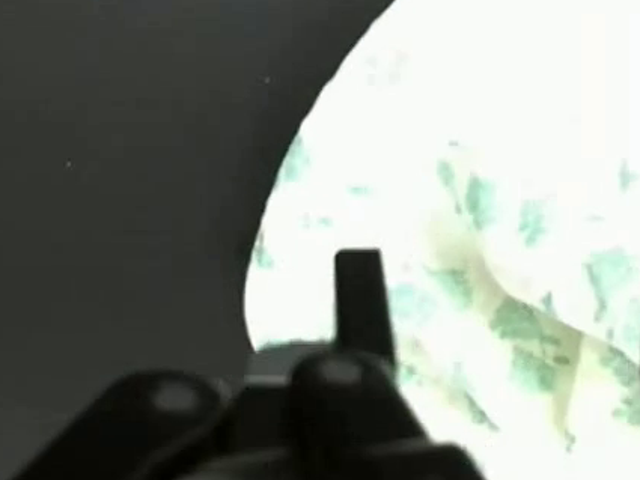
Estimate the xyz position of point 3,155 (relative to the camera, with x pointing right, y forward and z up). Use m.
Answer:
(-0.095, 0.333, 0.026)

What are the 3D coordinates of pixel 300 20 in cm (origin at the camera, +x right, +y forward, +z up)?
(-0.5, 29.8, 6.0)

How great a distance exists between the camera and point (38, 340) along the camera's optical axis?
0.356 meters

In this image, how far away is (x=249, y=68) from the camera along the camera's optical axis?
0.306m

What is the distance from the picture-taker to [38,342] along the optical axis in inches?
14.05

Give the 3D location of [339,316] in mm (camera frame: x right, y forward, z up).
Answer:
(3, 144, -10)

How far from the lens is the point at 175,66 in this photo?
12.23 inches

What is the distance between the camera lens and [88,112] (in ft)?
1.055

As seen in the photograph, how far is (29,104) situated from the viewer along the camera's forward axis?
1.065 feet

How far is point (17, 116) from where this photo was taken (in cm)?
32.7

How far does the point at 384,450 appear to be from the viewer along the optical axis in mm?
104

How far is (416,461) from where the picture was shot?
10.2 cm
